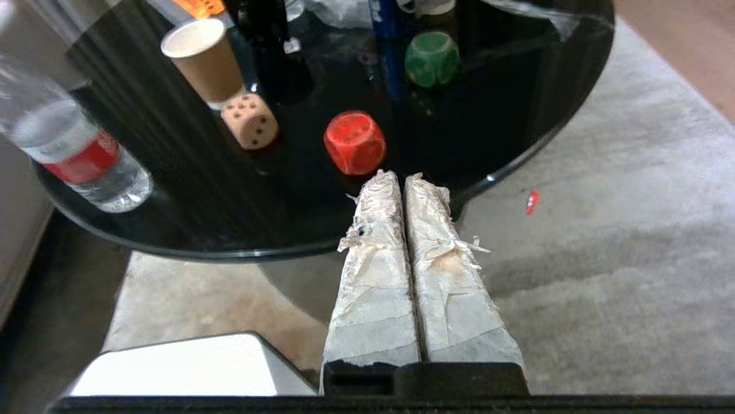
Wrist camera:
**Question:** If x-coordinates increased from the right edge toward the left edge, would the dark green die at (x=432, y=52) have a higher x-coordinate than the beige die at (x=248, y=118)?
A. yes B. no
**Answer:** B. no

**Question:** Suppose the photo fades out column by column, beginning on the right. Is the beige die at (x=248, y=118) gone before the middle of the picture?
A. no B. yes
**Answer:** A. no

